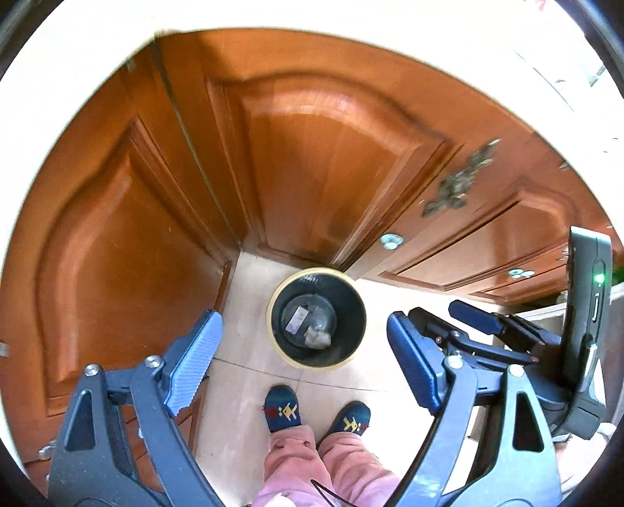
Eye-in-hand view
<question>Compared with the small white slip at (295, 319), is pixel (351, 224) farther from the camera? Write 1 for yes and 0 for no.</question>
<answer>0</answer>
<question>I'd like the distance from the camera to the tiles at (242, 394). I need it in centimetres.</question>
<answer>63.7 cm, roughly.</answer>
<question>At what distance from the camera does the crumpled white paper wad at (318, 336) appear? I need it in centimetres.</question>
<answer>About 67.8 cm.</answer>
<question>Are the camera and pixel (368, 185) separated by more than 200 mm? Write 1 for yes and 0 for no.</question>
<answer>1</answer>
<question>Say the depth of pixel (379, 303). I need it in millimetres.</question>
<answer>778 mm, roughly.</answer>
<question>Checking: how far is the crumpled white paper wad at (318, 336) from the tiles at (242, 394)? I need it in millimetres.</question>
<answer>I'd say 311 mm.</answer>
